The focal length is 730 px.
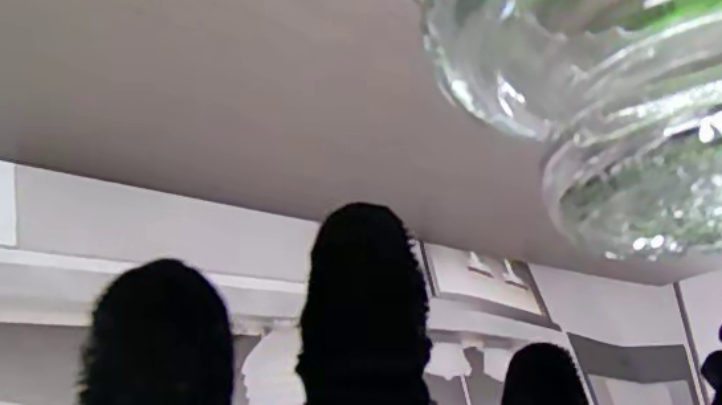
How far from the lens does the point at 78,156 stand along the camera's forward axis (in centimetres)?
48.6

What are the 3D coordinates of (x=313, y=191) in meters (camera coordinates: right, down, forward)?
(-0.032, -0.007, 0.559)

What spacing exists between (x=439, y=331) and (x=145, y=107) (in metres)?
0.335

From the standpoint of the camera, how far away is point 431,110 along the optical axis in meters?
0.450

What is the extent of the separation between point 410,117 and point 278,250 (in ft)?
0.619

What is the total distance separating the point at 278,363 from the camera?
538 mm

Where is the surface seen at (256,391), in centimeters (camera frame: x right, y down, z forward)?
(-7.0, 13.2, 51.8)

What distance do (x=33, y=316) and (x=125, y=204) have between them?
0.099 metres

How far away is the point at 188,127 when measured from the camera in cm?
45.6

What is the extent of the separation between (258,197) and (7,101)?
0.184 metres

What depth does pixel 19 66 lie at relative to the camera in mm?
391

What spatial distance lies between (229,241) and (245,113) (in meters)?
0.151

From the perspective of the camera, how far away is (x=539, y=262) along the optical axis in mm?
790

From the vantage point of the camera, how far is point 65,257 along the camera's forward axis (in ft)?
1.605

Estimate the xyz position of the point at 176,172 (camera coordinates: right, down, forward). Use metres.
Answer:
(-0.117, -0.018, 0.516)

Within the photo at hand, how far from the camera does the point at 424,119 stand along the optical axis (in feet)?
1.514

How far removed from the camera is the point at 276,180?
0.540 meters
